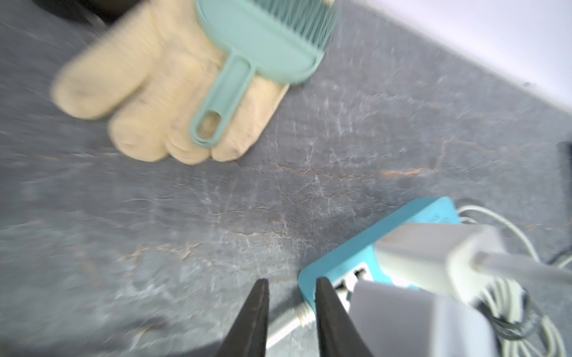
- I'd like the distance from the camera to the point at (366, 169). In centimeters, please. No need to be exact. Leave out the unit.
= 21
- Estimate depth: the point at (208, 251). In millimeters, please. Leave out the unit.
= 152
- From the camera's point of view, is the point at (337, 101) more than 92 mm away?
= Yes
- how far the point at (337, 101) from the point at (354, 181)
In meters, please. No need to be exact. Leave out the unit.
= 0.08
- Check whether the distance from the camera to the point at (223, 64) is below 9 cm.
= No
